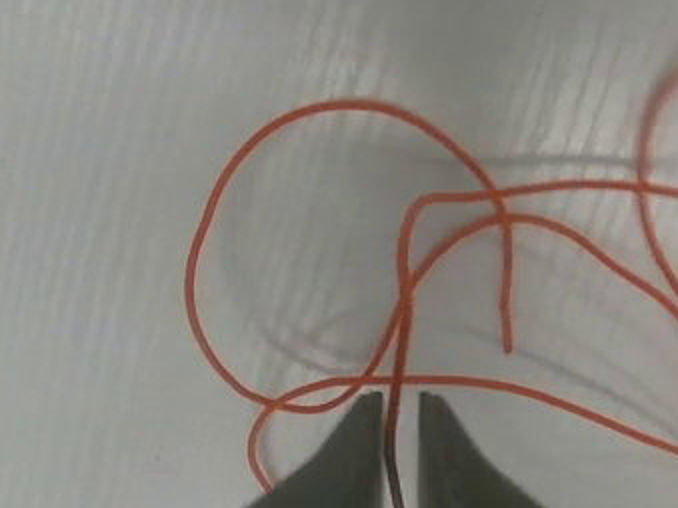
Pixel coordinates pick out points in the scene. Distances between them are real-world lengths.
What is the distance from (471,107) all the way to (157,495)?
0.124 m

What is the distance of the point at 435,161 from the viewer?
172 millimetres

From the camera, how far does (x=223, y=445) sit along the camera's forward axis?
0.639 ft

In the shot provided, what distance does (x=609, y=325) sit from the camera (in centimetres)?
17.5

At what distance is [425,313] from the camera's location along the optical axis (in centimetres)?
18.0

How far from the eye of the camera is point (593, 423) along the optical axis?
18.1 centimetres

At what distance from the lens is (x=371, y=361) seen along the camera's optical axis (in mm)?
185

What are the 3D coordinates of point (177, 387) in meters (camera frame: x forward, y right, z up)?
(0.193, -0.039, -0.033)

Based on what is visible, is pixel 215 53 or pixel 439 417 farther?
pixel 215 53

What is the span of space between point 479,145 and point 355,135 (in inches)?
1.07

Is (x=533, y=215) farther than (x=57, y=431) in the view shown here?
No

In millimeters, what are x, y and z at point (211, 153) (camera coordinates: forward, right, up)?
(179, -28, 22)

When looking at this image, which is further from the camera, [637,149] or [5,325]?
[5,325]

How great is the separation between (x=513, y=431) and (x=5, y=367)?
12.6 centimetres

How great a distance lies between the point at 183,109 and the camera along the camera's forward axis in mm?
177

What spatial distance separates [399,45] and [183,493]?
122mm

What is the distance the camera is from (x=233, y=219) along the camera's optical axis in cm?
18.1

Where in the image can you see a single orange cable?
[561,267]
